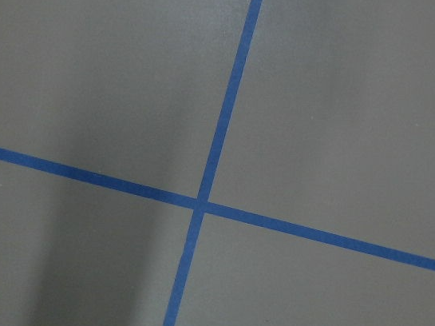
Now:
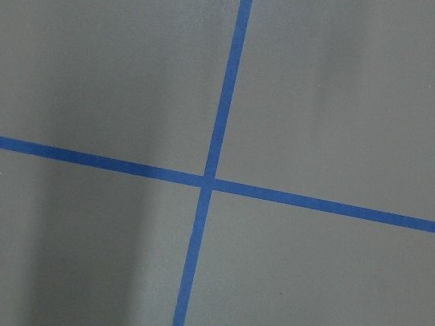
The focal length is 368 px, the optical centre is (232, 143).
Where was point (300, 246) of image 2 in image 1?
[288, 273]
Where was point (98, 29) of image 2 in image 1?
[107, 55]
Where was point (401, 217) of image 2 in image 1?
[388, 250]
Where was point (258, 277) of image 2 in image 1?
[245, 302]
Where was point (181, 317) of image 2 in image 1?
out of view
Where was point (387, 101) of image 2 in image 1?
[376, 136]
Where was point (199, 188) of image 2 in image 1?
[191, 210]
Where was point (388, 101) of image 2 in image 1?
[377, 136]
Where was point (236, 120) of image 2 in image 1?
[231, 146]
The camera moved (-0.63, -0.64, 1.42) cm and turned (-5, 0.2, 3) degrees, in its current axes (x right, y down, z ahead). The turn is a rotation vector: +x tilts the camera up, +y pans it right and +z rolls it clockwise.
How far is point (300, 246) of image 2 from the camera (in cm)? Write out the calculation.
Same point in image 1: (288, 273)
Lens distortion: small
Corrected for the turn = (288, 273) rotated by (5, -0.2, -3) degrees = (291, 235)
Shift in y = 235 − 246 = -11 px
Pixels from centre = 235 − 143 = 92 px
Depth = (focal length × move down − pixels from centre × move ahead) / shift = (368 × (-0.64) − 92 × 1.42) / (-11) = (-235.52 − 130.64) / (-11) = -366.16 / (-11) = 33.3 cm
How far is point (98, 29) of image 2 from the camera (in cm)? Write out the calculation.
Same point in image 1: (107, 55)
Lens distortion: small
Corrected for the turn = (107, 55) rotated by (5, -0.2, -3) degrees = (97, 27)
Shift in y = 27 − 29 = -2 px, too small to triangulate
Depth by eye ≈ 30.8 cm
